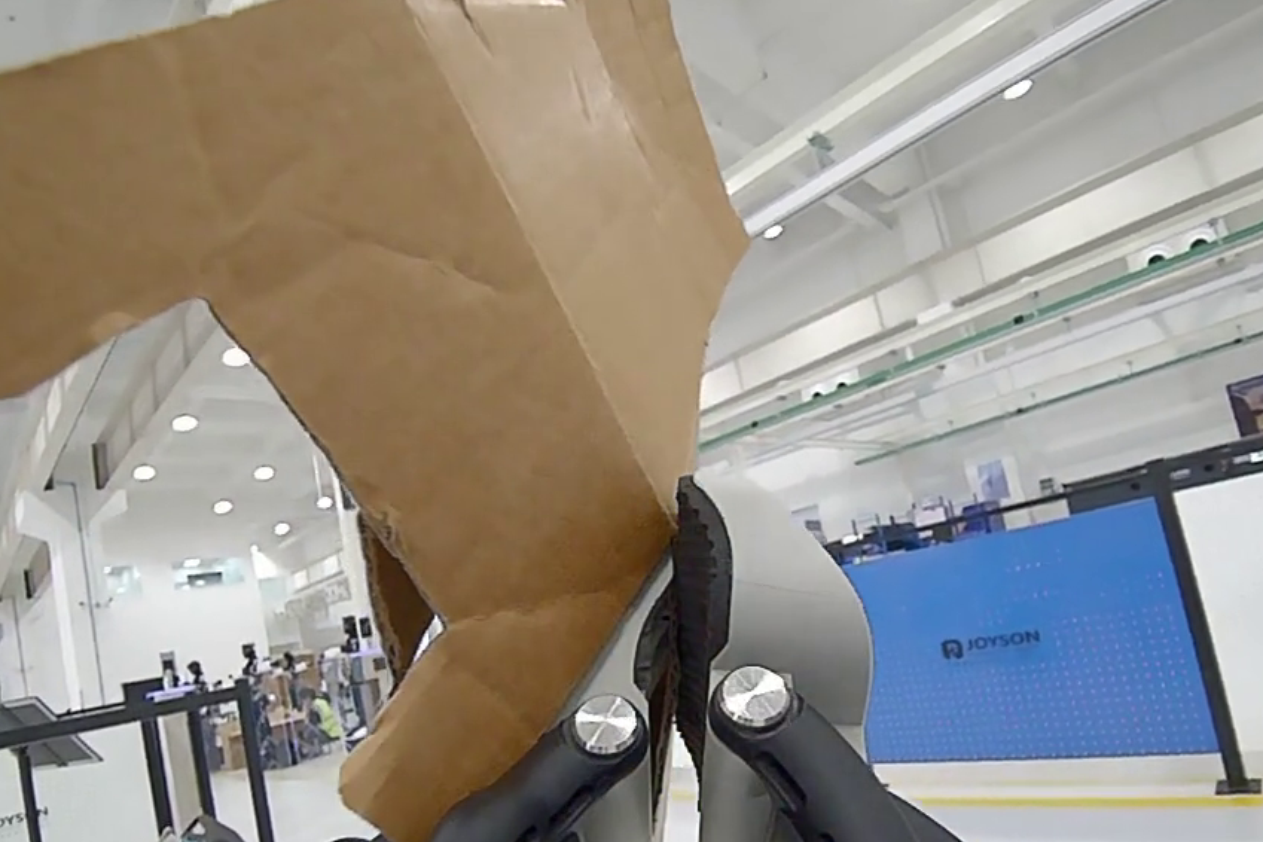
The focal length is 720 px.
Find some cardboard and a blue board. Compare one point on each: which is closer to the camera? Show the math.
Cardboard: pixel (455, 209), depth: about 9.1 cm
Blue board: pixel (1051, 638), depth: about 265.2 cm
Compare the depths: 9.1 < 265.2
Closer to the camera: cardboard
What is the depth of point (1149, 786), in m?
2.44
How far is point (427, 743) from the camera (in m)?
0.09
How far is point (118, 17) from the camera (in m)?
2.86
